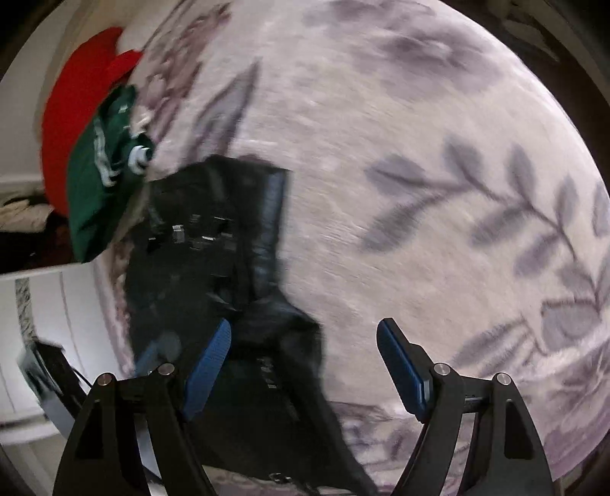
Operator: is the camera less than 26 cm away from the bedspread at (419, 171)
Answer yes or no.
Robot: Yes
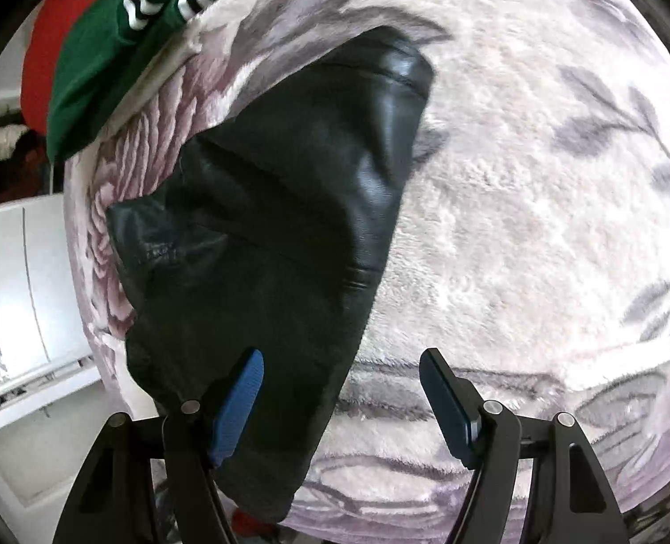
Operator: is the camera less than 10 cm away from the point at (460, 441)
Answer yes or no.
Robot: Yes
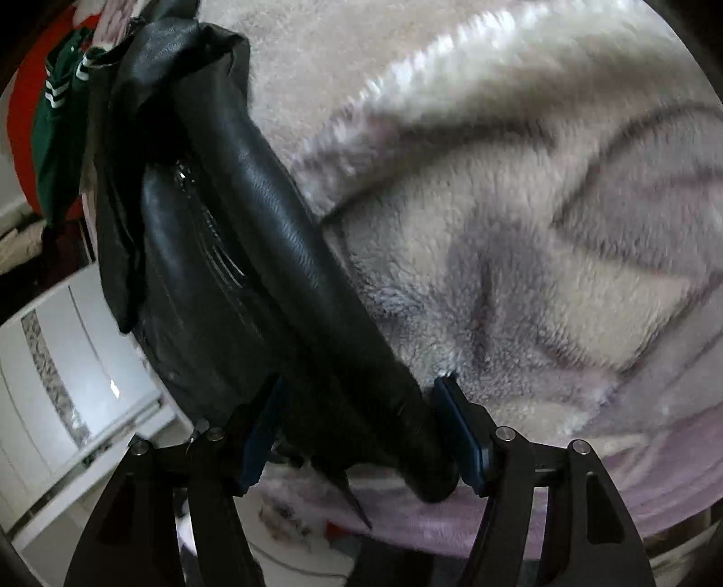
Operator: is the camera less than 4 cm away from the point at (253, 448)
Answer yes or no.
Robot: No
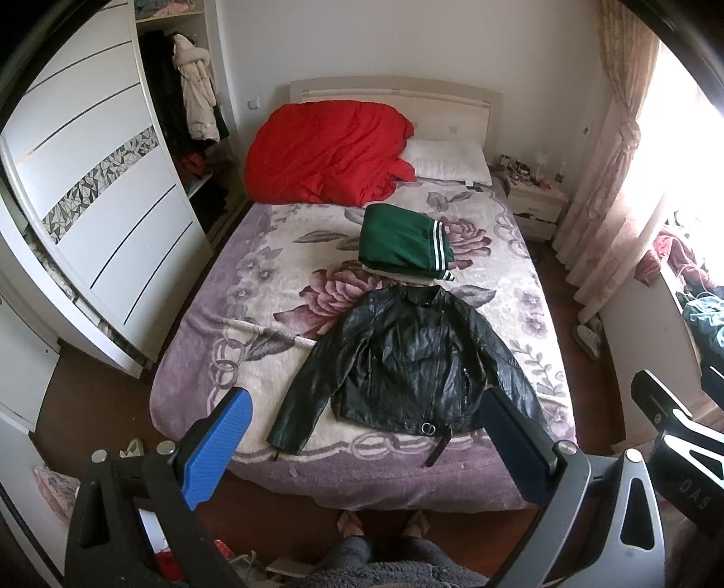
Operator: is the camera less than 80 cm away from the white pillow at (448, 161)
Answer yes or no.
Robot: No
